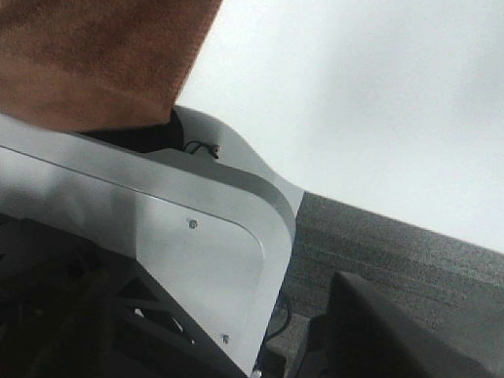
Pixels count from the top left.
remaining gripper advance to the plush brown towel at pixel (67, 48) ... 154mm
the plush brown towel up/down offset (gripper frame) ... up: 48mm
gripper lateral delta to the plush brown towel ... left: 72mm
